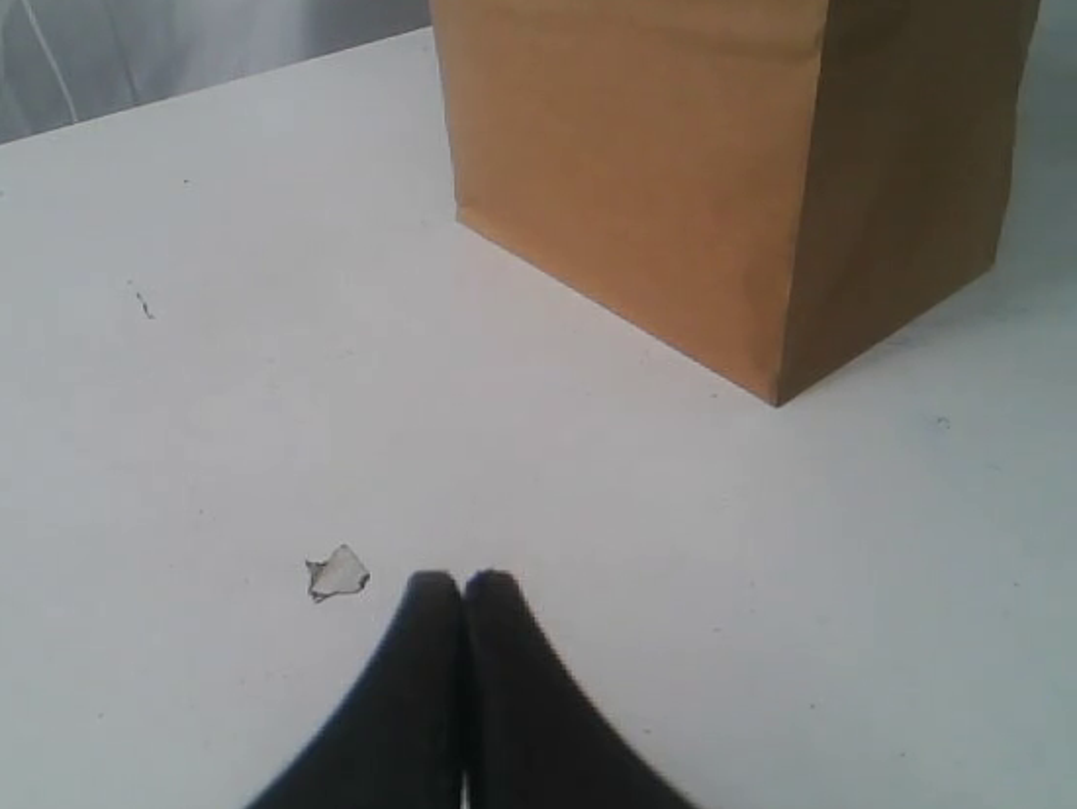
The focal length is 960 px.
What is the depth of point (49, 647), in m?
0.31
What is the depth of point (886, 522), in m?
0.31
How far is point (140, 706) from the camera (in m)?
0.29
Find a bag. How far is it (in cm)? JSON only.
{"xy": [705, 138], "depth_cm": 32.5}
